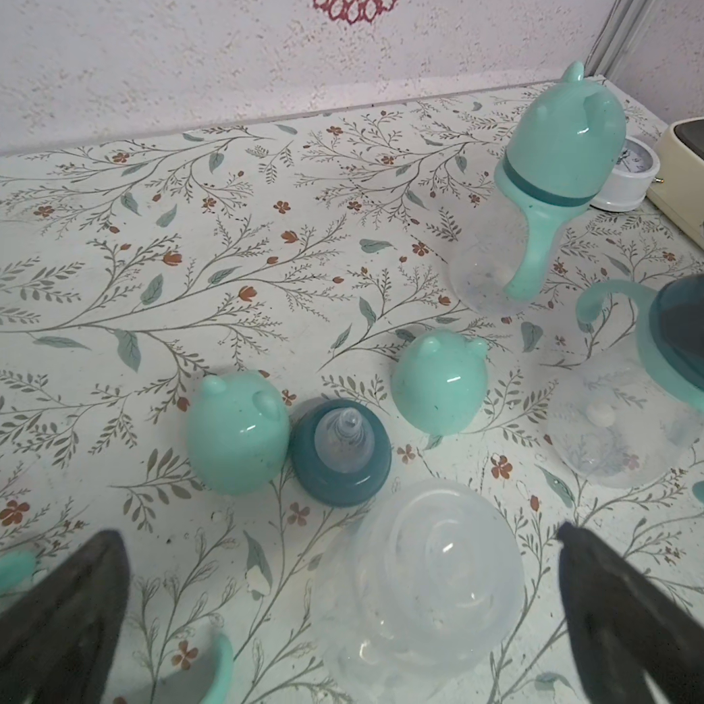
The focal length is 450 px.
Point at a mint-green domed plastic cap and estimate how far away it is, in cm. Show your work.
Pixel: (568, 140)
Endpoints: (529, 106), (606, 179)
Apparent size = √((606 − 529)² + (179 − 106)²) = 106 px
Physical size ≈ 6.5 cm
Distance = focal length × physical size / apparent size = 450 × 6.5 / 106 = 27.6 cm
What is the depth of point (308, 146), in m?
0.501
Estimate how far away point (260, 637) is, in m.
0.245
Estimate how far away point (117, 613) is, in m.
0.091
